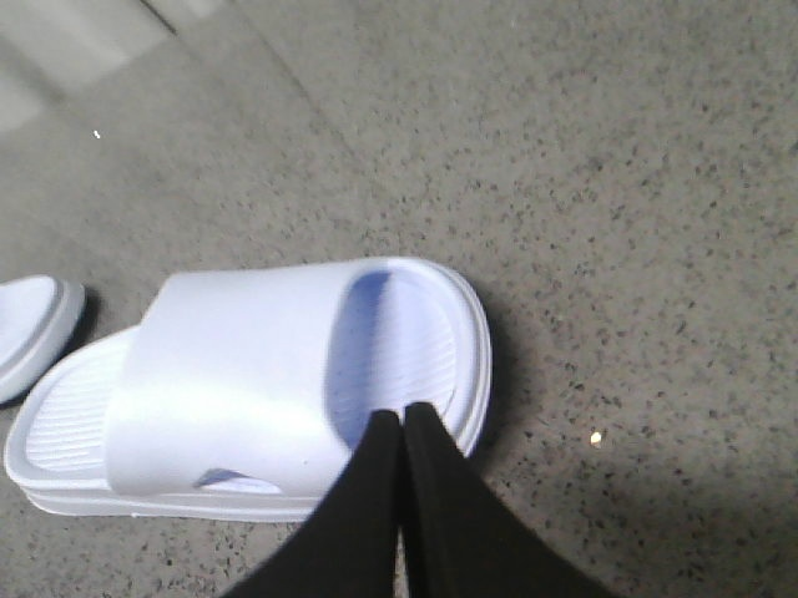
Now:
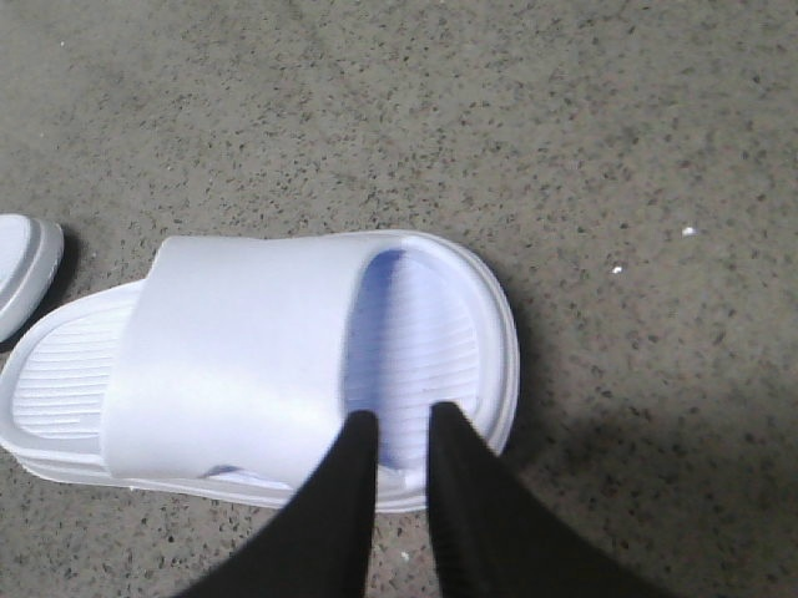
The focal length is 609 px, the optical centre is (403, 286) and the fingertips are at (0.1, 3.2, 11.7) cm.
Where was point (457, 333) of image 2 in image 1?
[436, 339]
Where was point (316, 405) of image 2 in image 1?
[303, 408]
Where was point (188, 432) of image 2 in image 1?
[184, 441]
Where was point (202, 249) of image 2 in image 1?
[202, 282]
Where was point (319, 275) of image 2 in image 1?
[310, 295]
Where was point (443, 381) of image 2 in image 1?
[423, 384]
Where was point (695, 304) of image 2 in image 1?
[657, 300]
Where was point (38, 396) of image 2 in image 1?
[50, 434]
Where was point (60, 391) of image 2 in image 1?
[71, 428]
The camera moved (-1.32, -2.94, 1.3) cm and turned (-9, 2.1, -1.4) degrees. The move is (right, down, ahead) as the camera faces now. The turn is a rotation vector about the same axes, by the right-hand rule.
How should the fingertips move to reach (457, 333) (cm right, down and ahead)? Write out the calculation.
Same point in image 1: (436, 339)
Lens distortion: small
Without the rotation = (436, 339) rotated by (9, -2.1, 1.4) degrees = (413, 244)
Disparity in y = 244 - 333 = -89 px
Pixels from centre = 244 - 286 = -42 px
Depth = (focal length * move down - pixels from centre * move ahead) / disparity = (609 * (-2.94) - (-42) * 1.3) / (-89) = (-1790.46 - (-54.6)) / (-89) = -1735.86 / (-89) = 19.5 cm
Right of the camera = (x - centre x) * depth / focal length = (457 - 403) * 19.5 / 609 = 1.7 cm
Down from the camera = (y - centre y) * depth / focal length = (333 - 286) * 19.5 / 609 = 1.5 cm
From the fingertips = (right, down, depth) - fingertips = (1.7, 1.5, 19.5) - (0.1, 3.2, 11.7) = (1.6, -1.7, 7.8) cm
Is that point where the fingertips would close? no
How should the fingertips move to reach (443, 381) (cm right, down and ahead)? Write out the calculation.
Same point in image 1: (423, 384)
Lens distortion: small
Without the rotation = (423, 384) rotated by (9, -2.1, 1.4) degrees = (399, 288)
Disparity in y = 288 - 381 = -93 px
Pixels from centre = 288 - 286 = 2 px
Depth = (focal length * move down - pixels from centre * move ahead) / disparity = (609 * (-2.94) - 2 * 1.3) / (-93) = (-1790.46 - 2.6) / (-93) = -1793.06 / (-93) = 19.3 cm
Right of the camera = (x - centre x) * depth / focal length = (443 - 403) * 19.3 / 609 = 1.3 cm
Down from the camera = (y - centre y) * depth / focal length = (381 - 286) * 19.3 / 609 = 3.0 cm
From the fingertips = (right, down, depth) - fingertips = (1.3, 3.0, 19.3) - (0.1, 3.2, 11.7) = (1.2, -0.2, 7.6) cm
Is that point where the fingertips would close? no
